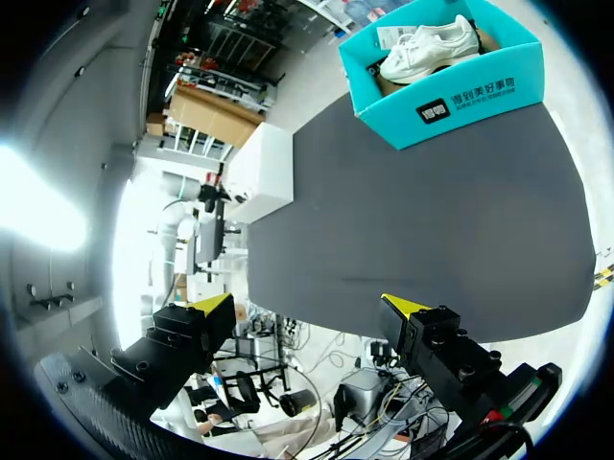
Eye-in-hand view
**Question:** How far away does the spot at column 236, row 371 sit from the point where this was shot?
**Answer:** 78.2 inches

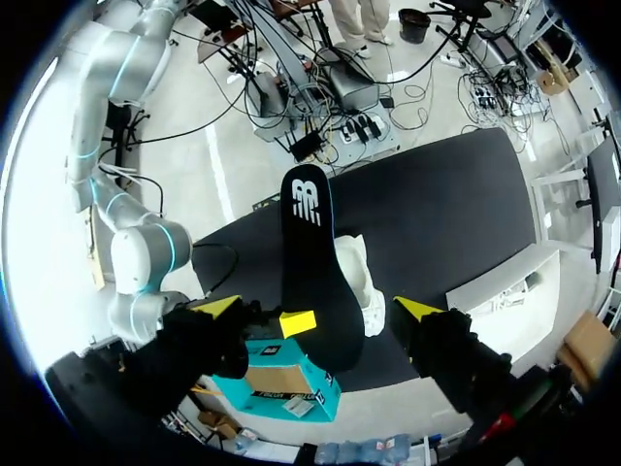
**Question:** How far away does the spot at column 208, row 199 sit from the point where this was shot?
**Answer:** 62.6 inches

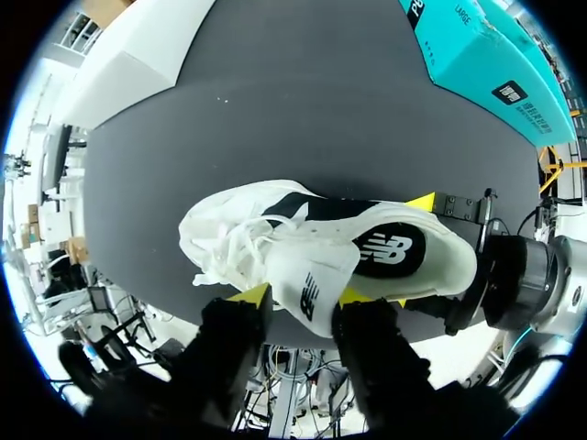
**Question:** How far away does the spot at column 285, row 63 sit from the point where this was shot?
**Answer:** 8.0 inches

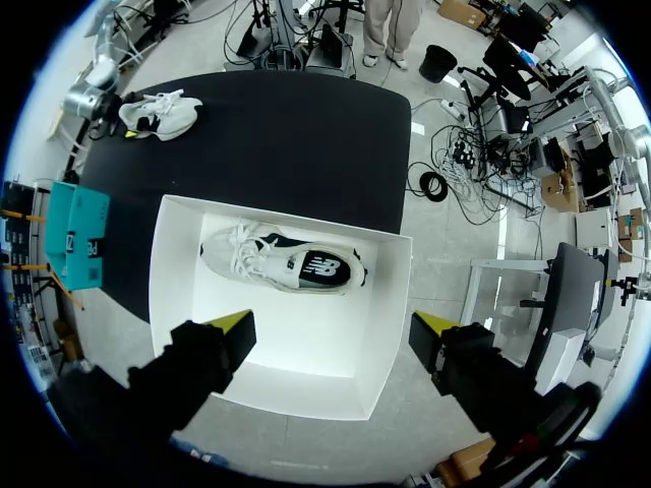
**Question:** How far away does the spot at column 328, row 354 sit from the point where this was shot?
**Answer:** 15.3 inches

